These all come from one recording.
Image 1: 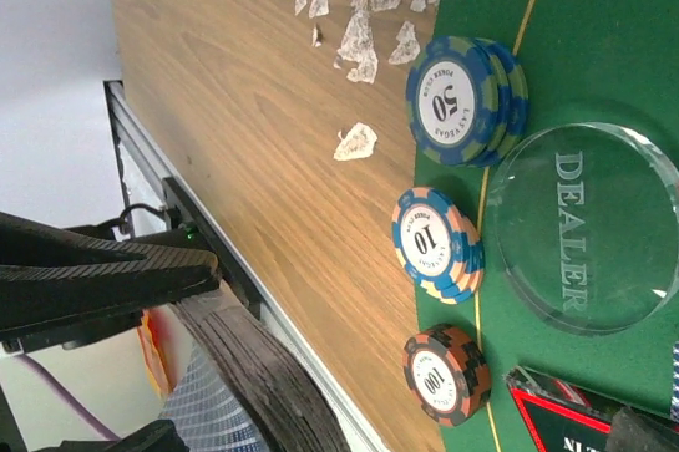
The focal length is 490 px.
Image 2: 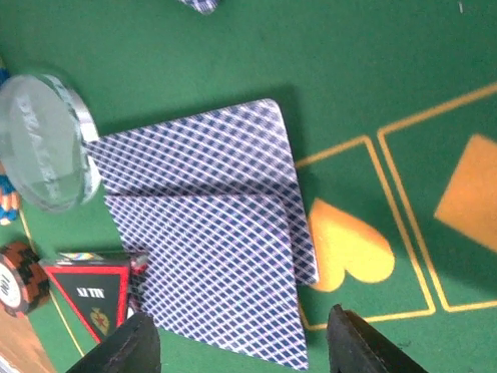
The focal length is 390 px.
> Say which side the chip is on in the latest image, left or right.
Left
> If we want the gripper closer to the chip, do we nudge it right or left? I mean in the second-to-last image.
Right
